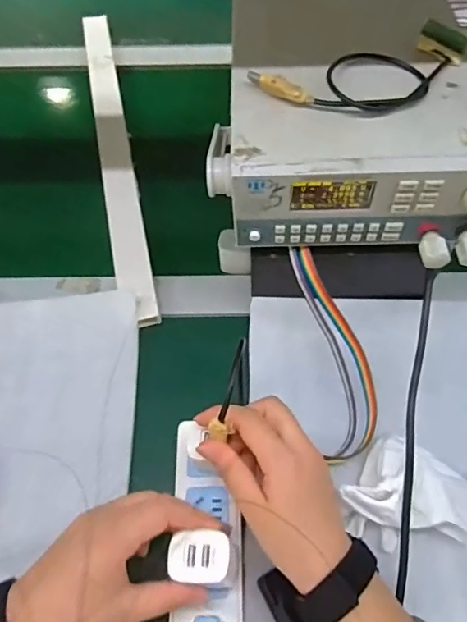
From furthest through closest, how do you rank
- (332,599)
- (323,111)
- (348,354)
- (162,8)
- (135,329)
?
(162,8)
(135,329)
(348,354)
(323,111)
(332,599)

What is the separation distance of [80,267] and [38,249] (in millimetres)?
68

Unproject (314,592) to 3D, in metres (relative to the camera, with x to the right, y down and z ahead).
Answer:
(0.053, 0.182, 0.336)

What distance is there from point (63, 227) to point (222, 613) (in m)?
0.569

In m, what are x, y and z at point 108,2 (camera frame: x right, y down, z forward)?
(-0.307, -0.761, 1.151)

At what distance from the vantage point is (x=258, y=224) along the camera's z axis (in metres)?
0.401

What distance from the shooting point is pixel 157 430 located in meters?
0.465

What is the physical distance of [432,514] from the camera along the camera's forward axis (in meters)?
0.387

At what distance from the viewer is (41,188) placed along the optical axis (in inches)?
28.02

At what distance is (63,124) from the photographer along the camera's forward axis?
1125 millimetres

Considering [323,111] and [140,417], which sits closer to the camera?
[323,111]

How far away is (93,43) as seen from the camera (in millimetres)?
734

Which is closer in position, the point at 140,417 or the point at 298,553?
the point at 298,553

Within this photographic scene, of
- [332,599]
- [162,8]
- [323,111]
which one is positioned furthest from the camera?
[162,8]

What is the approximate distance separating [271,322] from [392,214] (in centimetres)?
16.9

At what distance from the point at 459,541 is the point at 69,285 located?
0.441m

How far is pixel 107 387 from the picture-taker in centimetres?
48.0

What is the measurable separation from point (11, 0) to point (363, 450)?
1217mm

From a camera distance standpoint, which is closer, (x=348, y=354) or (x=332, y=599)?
(x=332, y=599)

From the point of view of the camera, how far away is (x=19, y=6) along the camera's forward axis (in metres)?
1.086

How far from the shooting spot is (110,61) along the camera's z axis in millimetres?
721

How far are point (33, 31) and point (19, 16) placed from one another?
0.041 meters

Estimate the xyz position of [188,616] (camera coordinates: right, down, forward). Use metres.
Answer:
(-0.032, 0.218, 0.375)
